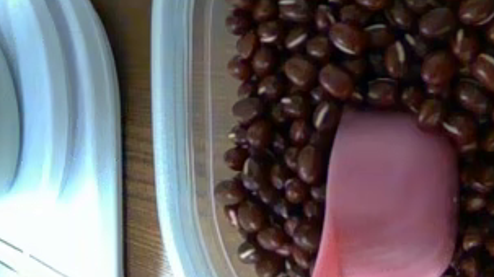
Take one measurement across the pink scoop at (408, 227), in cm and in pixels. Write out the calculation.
Physical size ≈ 2.6 cm
Endpoints: (326, 214), (454, 235)
Size in the image = sqrt((454 - 326)^2 + (235 - 214)^2) = 130 px
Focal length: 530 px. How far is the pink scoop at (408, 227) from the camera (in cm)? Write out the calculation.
Distance = focal length * physical size / size in the image = 530 * 2.6 / 130 = 10.6 cm
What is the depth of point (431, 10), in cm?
10.5
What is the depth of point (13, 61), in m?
0.247
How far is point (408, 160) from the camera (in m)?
0.105
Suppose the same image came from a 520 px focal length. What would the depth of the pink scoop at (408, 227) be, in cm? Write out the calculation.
Distance = focal length * physical size / size in the image = 520 * 2.6 / 130 = 10.4 cm
